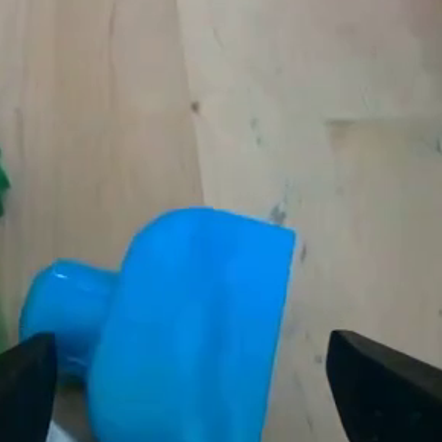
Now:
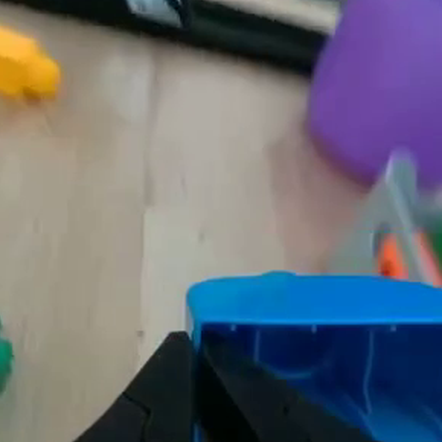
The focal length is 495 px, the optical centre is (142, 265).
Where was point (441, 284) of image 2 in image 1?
out of view
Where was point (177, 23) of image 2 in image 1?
out of view
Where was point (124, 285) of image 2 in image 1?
[154, 48]
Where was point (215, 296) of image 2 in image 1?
moved
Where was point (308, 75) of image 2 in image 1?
out of view
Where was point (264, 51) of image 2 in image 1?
out of view
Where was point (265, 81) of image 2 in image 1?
out of view
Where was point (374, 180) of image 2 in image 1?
out of view
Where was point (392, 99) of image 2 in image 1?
out of view
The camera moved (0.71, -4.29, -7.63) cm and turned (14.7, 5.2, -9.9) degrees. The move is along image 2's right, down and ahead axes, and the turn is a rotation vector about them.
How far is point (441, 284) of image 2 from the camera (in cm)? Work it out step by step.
Same point in image 1: out of view, so can't triangulate
Depth ≈ 22.2 cm
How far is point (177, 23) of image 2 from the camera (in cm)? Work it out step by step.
Same point in image 1: out of view, so can't triangulate
Depth ≈ 43.3 cm
